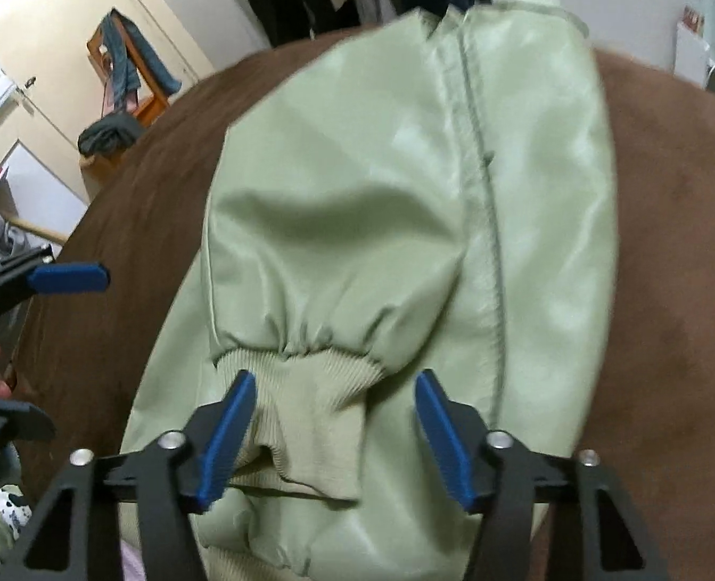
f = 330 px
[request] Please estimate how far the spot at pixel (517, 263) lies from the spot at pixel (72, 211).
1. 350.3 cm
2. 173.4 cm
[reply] 2
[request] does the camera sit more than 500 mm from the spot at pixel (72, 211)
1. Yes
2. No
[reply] 1
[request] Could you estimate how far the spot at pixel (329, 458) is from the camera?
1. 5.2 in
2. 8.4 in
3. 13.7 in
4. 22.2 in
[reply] 1
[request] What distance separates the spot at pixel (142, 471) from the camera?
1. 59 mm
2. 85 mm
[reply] 1
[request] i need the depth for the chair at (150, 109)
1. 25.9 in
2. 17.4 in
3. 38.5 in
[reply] 3
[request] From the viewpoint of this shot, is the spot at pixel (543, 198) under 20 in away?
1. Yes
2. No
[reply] 1
